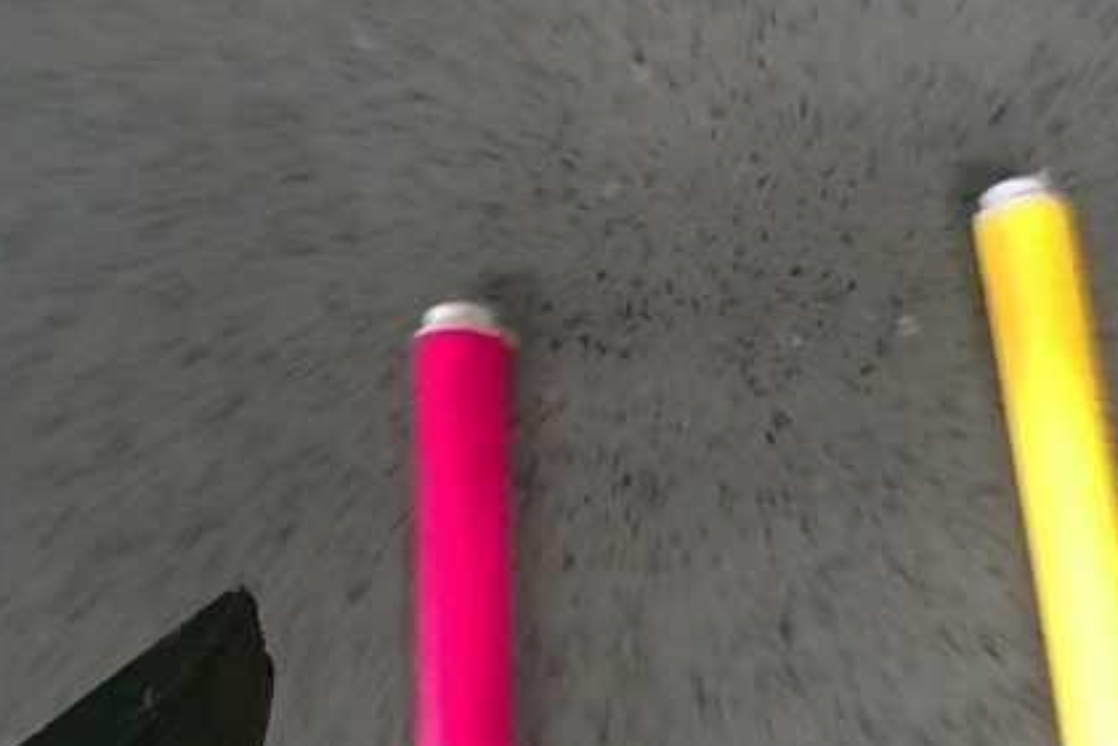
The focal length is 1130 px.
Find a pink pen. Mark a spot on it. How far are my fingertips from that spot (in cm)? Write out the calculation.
Where the fingertips would meet: pixel (719, 625), depth ~ 10.0 cm
Pink pen: pixel (463, 627), depth ~ 18.8 cm
Forward = object depth - fingertip depth = 18.8 - 10.0 = 8.8 cm
Right of the fingertips ~ -3.6 cm
Down from the fingertips ~ 2.0 cm
Distance = sqrt(forward**2 + right**2 + down**2) = sqrt(8.8**2 + (-3.6)**2 + 2.0**2) = 9.7 cm
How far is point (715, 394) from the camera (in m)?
0.204
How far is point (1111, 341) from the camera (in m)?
0.199
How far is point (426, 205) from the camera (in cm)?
21.6
